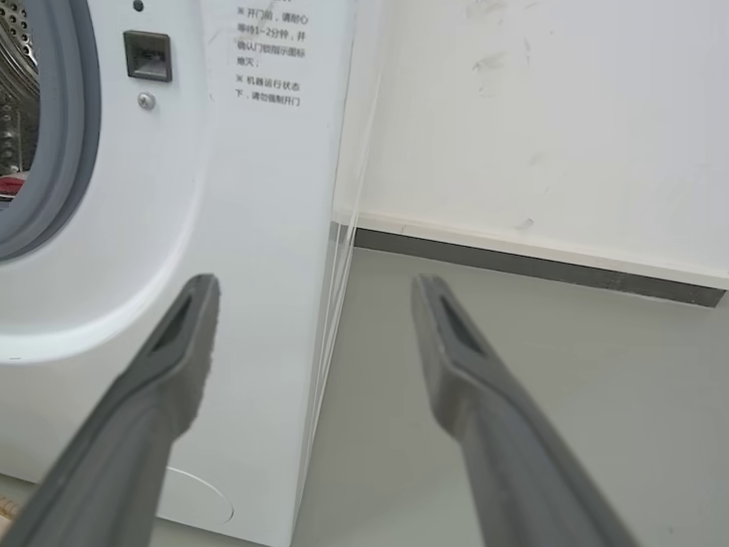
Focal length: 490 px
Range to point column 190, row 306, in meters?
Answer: 0.096 meters.
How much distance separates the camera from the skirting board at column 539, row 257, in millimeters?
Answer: 929 millimeters.
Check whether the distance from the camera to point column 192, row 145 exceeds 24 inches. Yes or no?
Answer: No.
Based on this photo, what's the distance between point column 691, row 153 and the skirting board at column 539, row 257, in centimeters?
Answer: 27.7 centimeters.
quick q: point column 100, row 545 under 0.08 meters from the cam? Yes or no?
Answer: Yes.
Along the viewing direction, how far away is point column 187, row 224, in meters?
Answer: 0.261 meters.
